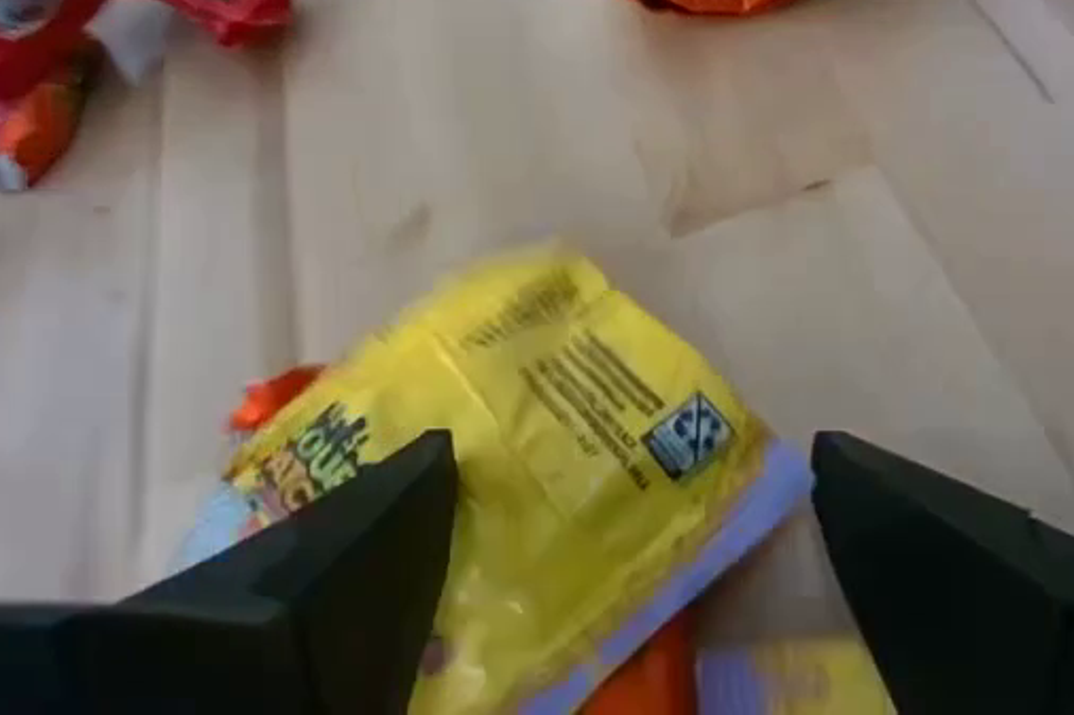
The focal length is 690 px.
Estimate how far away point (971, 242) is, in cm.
12.4
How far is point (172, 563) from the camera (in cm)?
14.3
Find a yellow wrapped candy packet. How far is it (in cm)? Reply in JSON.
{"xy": [538, 440], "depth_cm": 10.6}
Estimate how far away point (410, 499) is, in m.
0.084
